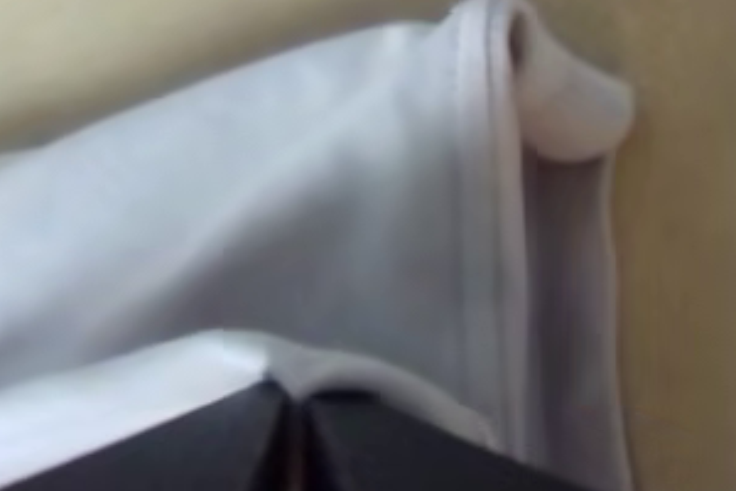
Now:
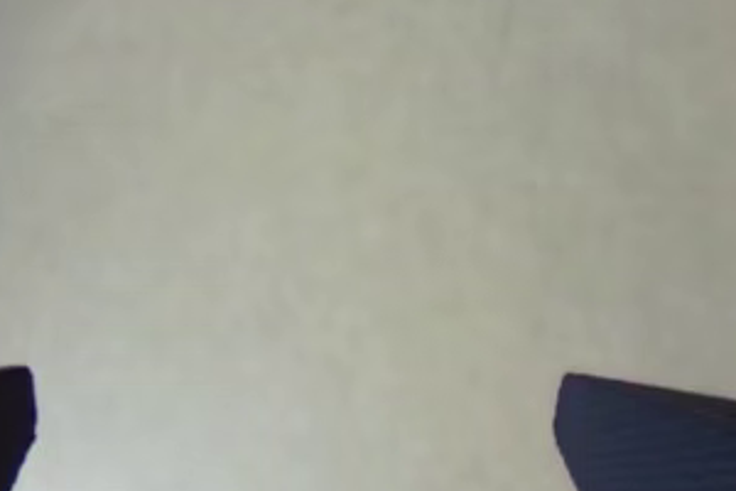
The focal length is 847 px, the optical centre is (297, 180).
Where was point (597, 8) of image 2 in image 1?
out of view
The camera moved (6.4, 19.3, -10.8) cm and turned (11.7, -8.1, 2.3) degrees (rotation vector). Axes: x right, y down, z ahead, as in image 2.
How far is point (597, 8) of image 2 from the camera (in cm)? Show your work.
Same point in image 1: out of view, so can't triangulate
Estimated depth ≈ 20.7 cm
